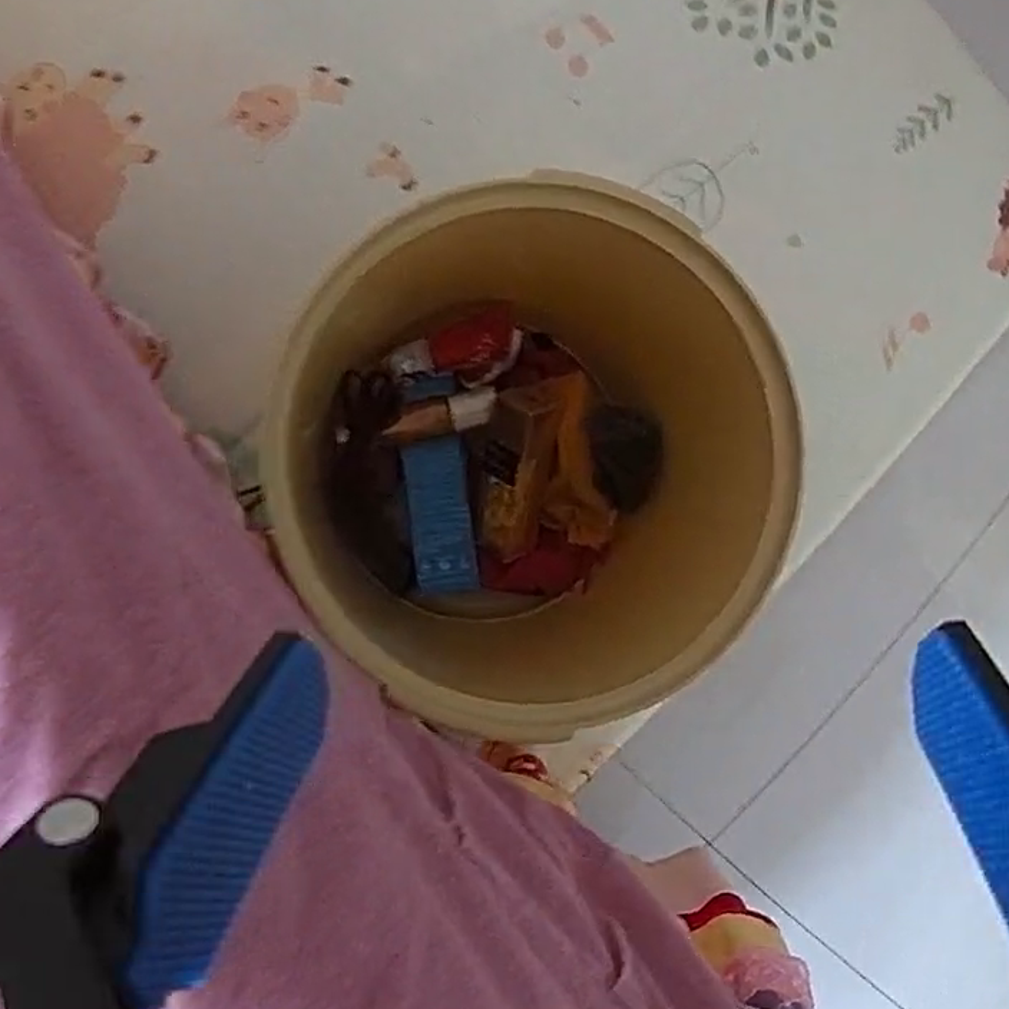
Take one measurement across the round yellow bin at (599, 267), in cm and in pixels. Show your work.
True span ≈ 27.8 cm
Edges: (380, 228), (684, 684)
Span in pixels = sqrt((684 - 380)^2 + (684 - 228)^2) = 548 px
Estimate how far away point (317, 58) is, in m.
0.67
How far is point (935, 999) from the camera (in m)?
0.79
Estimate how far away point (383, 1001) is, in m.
0.16
